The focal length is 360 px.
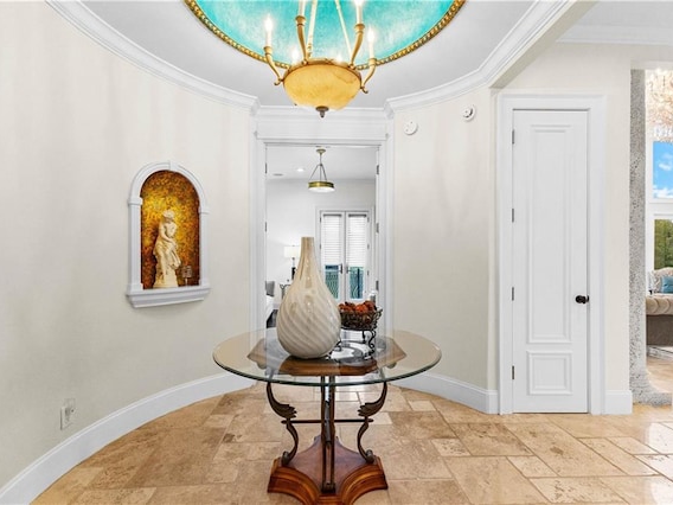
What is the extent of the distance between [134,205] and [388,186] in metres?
2.18

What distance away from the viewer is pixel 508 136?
285 centimetres

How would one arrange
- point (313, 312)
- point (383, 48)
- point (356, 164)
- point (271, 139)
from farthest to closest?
point (356, 164) → point (271, 139) → point (383, 48) → point (313, 312)

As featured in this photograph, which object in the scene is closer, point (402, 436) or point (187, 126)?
point (402, 436)

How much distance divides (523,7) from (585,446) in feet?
9.01

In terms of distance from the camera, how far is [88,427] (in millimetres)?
2197

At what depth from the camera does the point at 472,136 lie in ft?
9.88

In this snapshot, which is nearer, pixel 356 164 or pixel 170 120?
pixel 170 120

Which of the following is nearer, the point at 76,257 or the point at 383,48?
the point at 76,257

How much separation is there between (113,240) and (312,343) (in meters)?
1.67

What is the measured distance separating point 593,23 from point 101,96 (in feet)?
11.4

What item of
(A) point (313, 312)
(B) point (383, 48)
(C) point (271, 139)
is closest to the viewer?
(A) point (313, 312)

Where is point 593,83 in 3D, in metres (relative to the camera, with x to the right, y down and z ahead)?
(1.99, -1.31, 2.85)

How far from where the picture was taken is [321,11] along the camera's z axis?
95.7 inches

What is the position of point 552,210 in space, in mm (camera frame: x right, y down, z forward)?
(1676, -327, 2842)

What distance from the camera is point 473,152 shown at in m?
3.00

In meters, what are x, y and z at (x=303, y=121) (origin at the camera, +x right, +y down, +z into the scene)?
(-0.33, -1.29, 3.55)

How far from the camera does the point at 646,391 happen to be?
3.01 meters

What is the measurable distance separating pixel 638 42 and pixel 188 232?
3849 millimetres

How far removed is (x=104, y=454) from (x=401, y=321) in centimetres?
245

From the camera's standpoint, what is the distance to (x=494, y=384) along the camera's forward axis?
9.42 ft

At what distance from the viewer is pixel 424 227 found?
131 inches

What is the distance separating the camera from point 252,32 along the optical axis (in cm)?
250
